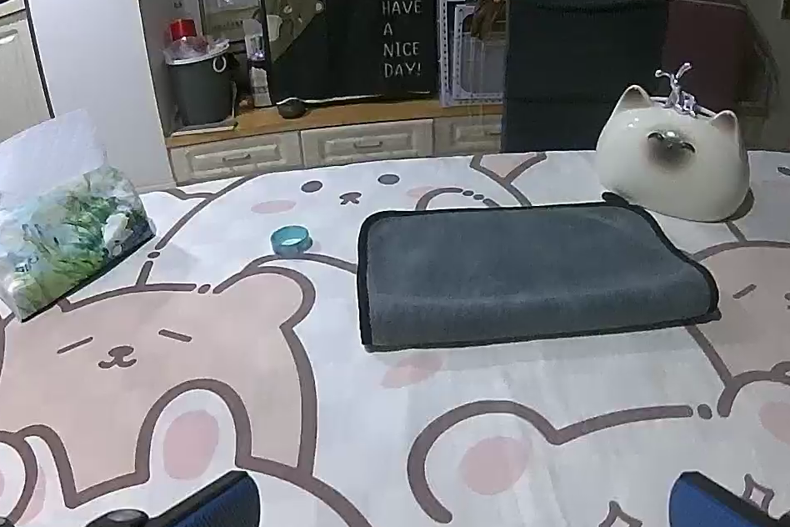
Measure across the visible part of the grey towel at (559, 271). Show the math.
Real size ≈ 30.3 cm
Edges: (358, 282), (699, 264)
Size in the image = sqrt((699 - 358)^2 + (282 - 264)^2) = 341 px
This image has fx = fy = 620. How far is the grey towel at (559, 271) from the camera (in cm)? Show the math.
Depth = focal length * real size / size in the image = 620 * 30.3 / 341 = 55.1 cm
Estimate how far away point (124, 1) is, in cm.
165.4
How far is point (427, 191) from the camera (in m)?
0.675
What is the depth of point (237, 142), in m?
2.096
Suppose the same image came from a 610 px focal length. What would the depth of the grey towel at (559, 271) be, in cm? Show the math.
Depth = focal length * real size / size in the image = 610 * 30.3 / 341 = 54.2 cm
